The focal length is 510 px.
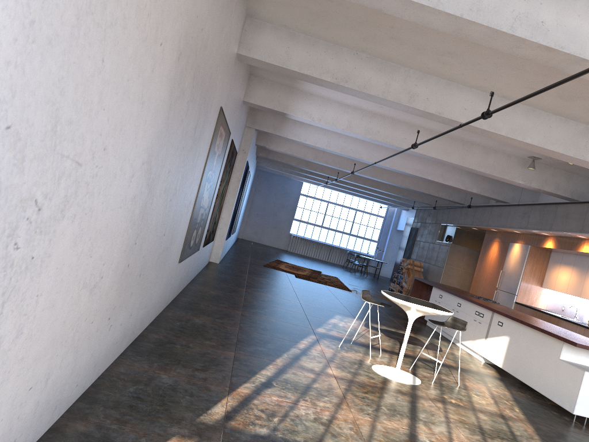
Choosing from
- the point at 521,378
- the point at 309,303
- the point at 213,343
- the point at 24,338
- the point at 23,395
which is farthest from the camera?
the point at 309,303

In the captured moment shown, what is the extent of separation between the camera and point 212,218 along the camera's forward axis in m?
10.0

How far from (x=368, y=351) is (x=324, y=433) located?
339 centimetres

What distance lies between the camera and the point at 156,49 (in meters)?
2.97

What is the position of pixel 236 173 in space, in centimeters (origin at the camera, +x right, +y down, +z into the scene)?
(-198, -146, 1266)

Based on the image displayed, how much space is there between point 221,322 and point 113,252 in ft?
11.4

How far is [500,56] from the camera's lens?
5.89 metres

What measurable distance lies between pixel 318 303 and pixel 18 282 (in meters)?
8.83

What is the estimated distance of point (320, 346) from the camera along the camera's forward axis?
6.72 m

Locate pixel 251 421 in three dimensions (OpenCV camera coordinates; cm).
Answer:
(-47, 139, 374)

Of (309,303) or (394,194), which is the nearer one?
(309,303)

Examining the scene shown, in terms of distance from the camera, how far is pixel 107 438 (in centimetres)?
295

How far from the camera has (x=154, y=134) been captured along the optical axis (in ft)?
11.4

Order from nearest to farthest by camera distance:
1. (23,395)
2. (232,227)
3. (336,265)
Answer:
(23,395), (232,227), (336,265)

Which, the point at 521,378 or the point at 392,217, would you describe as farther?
the point at 392,217

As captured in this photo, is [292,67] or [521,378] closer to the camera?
[292,67]

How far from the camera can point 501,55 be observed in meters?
5.86

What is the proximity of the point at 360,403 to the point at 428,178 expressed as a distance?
9174 mm

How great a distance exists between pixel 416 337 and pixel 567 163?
14.6 feet

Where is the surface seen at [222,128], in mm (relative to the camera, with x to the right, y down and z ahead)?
(-1376, -1524, 7501)

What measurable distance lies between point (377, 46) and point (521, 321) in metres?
4.55

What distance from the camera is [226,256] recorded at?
15.0 meters

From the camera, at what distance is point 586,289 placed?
1069 cm
